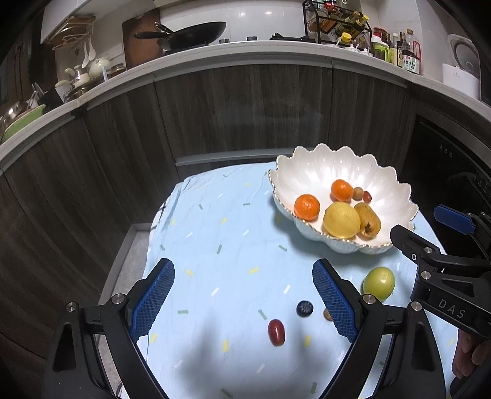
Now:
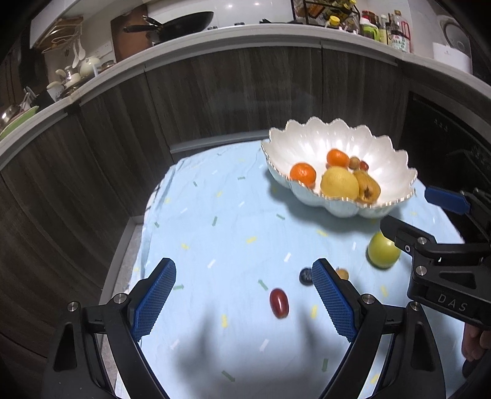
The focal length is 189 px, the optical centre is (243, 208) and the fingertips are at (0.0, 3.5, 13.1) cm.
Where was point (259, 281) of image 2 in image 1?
[259, 311]
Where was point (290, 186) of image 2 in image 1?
[293, 220]
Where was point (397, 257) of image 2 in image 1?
[391, 292]
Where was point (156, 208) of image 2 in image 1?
[161, 229]
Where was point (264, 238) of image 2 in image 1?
[265, 270]
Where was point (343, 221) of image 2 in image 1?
[343, 256]
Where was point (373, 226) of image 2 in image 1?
[372, 261]
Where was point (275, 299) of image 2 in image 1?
[272, 329]
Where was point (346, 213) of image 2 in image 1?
[346, 251]
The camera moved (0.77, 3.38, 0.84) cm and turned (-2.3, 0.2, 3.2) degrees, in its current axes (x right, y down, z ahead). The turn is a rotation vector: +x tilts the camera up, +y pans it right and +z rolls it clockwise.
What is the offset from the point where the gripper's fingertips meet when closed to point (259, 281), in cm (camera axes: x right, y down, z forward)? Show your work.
Match in image 1: (259, 311)
Lens distortion: too large to triangulate
Depth: about 20.9 cm
Right of the camera: about 1.9 cm
Down from the camera: about 8.5 cm
Offset = (right, down, depth) - fingertips = (1.9, 8.5, 20.9) - (0.0, 3.5, 13.1) = (1.9, 5.0, 7.8) cm
Between the fingers? no
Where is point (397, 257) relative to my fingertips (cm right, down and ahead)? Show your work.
Match in image 1: (391, 292)
Lens distortion: too large to triangulate
Depth: about 17.0 cm
Right of the camera: about 19.2 cm
Down from the camera: about 6.1 cm
Offset = (right, down, depth) - fingertips = (19.2, 6.1, 17.0) - (0.0, 3.5, 13.1) = (19.2, 2.6, 3.9) cm
Between the fingers? no
